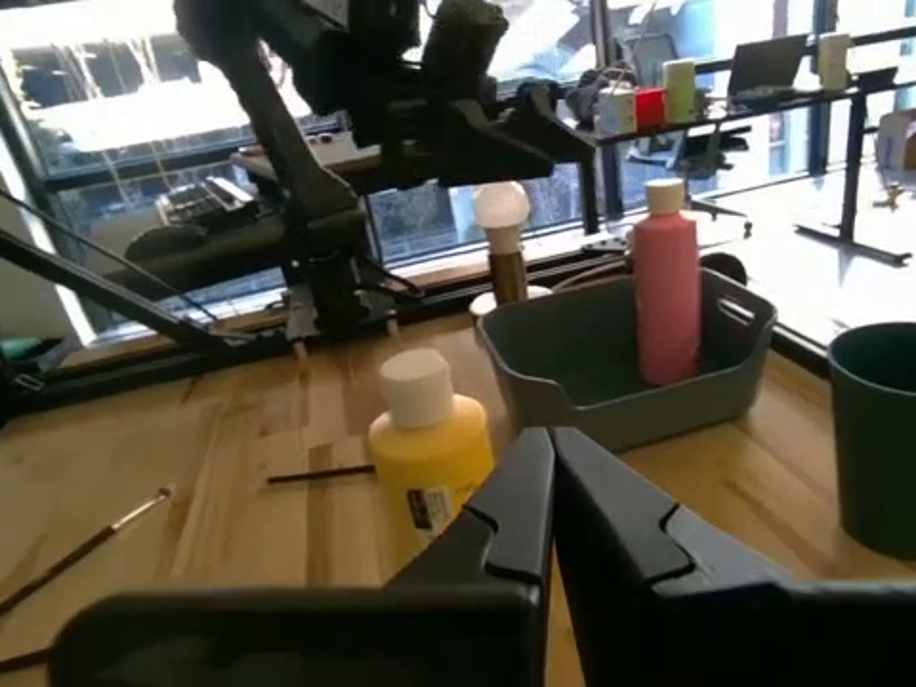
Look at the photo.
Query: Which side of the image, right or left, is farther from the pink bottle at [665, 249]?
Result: left
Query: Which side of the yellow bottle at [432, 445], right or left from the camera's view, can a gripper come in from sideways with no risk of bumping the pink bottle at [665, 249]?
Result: left
